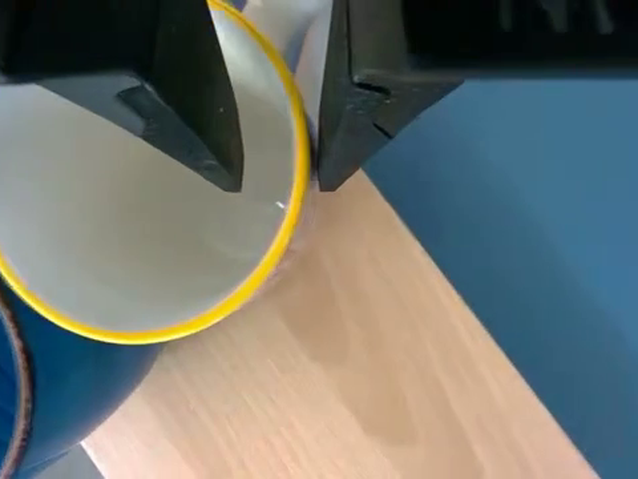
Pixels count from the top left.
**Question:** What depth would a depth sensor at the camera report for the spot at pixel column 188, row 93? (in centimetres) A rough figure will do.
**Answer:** 7 centimetres

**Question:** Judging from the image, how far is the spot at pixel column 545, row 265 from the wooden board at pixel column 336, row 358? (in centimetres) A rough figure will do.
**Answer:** 12 centimetres

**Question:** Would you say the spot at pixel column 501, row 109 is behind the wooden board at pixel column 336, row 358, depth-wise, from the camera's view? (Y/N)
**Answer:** Y

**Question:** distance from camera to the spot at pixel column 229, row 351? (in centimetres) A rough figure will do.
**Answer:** 21 centimetres

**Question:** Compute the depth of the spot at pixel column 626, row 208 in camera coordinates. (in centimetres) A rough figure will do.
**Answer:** 22 centimetres

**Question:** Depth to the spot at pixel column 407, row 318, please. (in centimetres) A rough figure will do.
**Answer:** 19 centimetres

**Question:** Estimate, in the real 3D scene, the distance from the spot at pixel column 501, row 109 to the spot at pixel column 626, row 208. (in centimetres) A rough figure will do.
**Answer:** 8 centimetres

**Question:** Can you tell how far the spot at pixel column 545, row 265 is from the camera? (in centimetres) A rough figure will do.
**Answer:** 23 centimetres

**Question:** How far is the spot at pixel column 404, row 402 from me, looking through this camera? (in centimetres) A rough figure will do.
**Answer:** 19 centimetres

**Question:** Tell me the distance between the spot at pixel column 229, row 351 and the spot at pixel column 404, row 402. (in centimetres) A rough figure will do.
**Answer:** 8 centimetres

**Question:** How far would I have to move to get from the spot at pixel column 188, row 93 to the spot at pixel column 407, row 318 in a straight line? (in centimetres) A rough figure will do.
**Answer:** 15 centimetres

